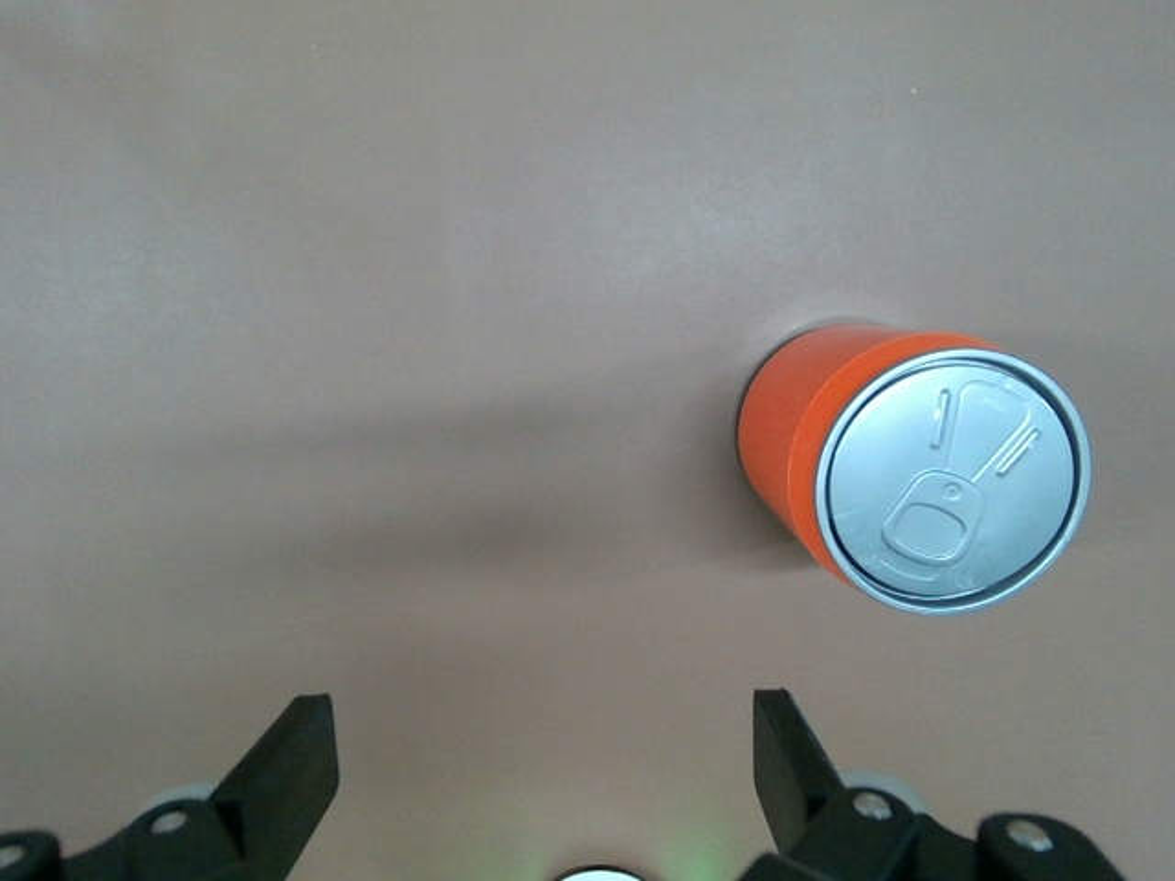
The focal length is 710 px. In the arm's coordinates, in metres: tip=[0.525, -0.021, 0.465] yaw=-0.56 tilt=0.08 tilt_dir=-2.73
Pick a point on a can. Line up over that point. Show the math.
Can: pixel (920, 457)
Spot straight below the gripper: (597, 416)
Gap right in the picture ≈ 0.199 m
Gap up in the picture ≈ 0.002 m
Picture right, in the arm's axes = (cos(yaw), sin(yaw)) = (cos(-0.56), sin(-0.56)) = (0.847, -0.531)
Picture up, in the arm's axes = (-sin(yaw), cos(yaw)) = (0.531, 0.847)
Move = gap right * picture right + gap up * picture up = 0.199 * (0.847, -0.531) + 0.002 * (0.531, 0.847) = (0.170, -0.104) m
Goal = tip + move = (0.525, -0.021) + (0.170, -0.104) = (0.695, -0.125) m
Distance to move = sqrt(0.170^2 + (-0.104)^2) = 0.199 m
Already lined up (within 0.02 m)? 0.199 >= 0.02, so no
